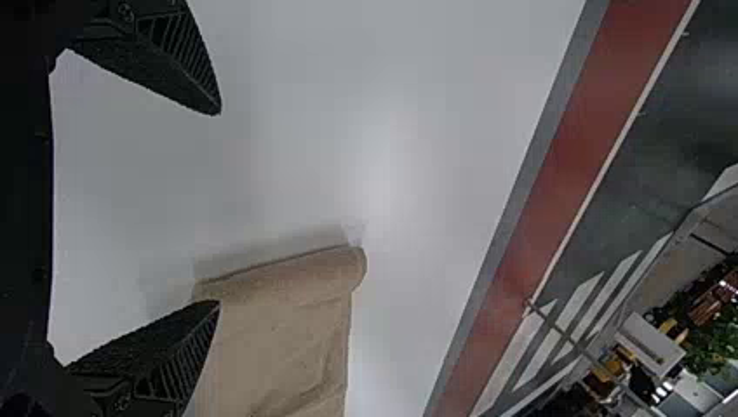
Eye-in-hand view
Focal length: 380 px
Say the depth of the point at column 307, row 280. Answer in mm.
366
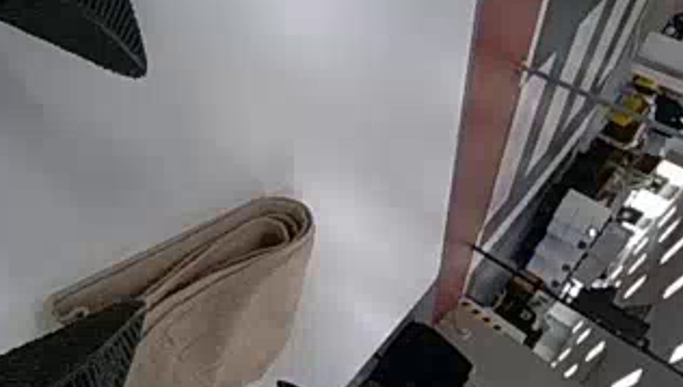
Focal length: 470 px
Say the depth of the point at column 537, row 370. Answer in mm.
5502
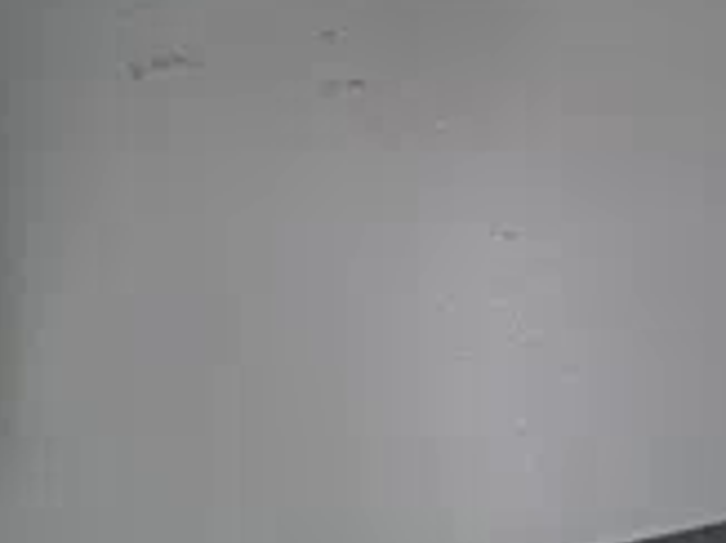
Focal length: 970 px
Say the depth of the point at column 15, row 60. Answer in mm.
204
